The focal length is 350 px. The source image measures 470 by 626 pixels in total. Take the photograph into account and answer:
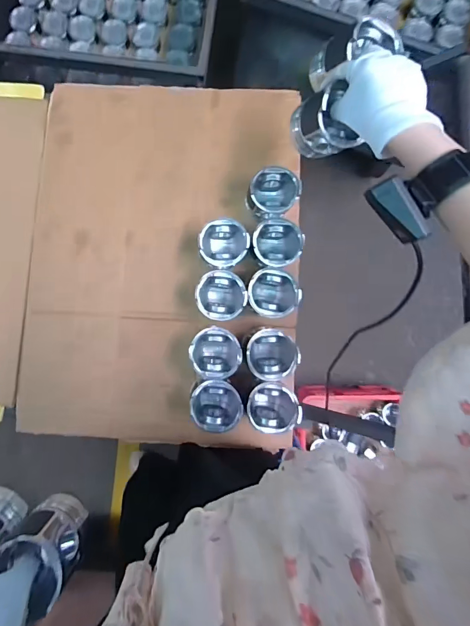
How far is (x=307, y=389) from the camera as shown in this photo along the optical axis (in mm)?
1392

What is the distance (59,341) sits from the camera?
0.63 m

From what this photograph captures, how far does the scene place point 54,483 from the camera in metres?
1.12

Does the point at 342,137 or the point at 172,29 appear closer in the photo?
the point at 342,137

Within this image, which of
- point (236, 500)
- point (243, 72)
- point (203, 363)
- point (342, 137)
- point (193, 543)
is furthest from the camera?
point (243, 72)

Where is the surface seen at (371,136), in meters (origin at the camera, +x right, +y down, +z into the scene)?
(0.148, -0.200, 0.388)

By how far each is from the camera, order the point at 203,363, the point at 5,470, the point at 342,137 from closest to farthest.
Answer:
1. the point at 342,137
2. the point at 203,363
3. the point at 5,470

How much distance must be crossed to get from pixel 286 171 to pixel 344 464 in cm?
46.4

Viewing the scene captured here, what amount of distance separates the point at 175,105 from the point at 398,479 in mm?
658

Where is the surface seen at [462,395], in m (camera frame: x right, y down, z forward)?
(0.157, 0.052, 0.287)

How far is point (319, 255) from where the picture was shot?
104.6 centimetres

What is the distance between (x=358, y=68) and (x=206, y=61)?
1.760ft

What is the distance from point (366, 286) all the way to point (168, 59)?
0.95m

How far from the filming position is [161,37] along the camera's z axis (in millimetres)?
1066

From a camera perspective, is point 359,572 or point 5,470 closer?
point 359,572

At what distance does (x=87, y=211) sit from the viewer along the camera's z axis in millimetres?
628

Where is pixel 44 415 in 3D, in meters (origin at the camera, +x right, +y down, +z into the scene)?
(-0.347, 0.176, 0.621)

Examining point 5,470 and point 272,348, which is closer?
point 272,348

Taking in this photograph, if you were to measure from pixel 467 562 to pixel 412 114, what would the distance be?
36.8 centimetres

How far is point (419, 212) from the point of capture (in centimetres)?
37.0

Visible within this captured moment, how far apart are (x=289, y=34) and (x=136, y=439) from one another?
101.9 centimetres

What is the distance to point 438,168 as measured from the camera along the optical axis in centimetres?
34.9

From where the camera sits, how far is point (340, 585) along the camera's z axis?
8.60 inches
